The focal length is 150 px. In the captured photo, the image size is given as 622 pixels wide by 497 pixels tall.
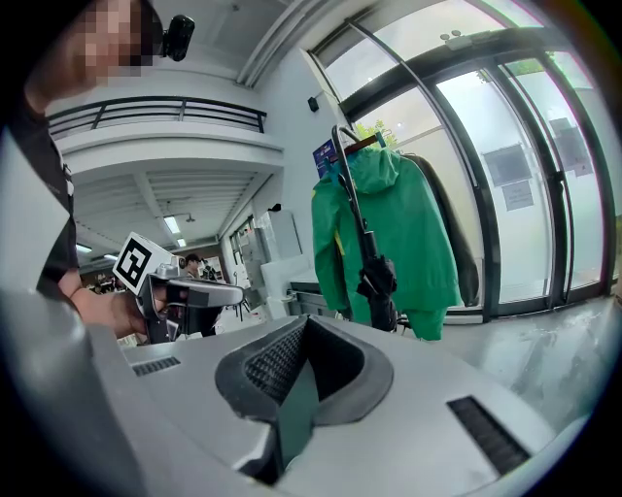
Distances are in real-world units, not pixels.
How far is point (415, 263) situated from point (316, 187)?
508 millimetres

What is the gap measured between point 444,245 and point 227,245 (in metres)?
5.573

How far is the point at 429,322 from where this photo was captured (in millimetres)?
421

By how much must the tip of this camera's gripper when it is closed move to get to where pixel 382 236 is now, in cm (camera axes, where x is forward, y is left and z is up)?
(39.0, -26.2, 8.7)

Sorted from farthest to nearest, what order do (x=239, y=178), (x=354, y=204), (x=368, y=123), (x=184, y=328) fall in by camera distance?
(x=239, y=178) > (x=368, y=123) > (x=354, y=204) > (x=184, y=328)

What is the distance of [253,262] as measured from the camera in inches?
83.91

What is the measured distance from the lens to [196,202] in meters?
2.643

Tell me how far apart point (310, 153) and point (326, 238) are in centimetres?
156.7

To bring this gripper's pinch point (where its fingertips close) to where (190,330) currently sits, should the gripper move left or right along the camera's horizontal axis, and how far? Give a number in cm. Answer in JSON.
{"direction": "left", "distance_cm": 17.8}

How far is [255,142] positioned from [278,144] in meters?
0.396

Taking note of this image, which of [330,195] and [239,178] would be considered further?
[239,178]

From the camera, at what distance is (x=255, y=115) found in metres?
2.043

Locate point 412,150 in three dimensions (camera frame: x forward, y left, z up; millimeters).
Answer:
(1173, -1037, 977)

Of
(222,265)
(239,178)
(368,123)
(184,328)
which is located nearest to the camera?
(184,328)

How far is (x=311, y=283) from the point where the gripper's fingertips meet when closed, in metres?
1.425

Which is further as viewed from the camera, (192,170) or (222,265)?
(222,265)

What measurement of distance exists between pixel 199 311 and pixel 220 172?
8.891 feet

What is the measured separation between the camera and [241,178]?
249.0 centimetres

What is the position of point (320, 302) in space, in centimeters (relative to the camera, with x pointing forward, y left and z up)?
(137.2, -8.5, -55.3)

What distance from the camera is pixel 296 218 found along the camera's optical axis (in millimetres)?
2096

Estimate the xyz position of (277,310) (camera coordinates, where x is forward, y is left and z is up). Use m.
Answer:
(1.840, 0.456, -0.863)

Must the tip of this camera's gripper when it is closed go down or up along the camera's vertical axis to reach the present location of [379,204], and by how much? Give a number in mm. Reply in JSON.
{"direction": "up", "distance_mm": 202}

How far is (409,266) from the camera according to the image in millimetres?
450

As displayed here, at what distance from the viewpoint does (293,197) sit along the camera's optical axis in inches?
81.21

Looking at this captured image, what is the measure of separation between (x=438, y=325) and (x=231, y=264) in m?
5.410

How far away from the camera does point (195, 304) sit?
15.4 centimetres

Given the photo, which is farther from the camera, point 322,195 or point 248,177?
point 248,177
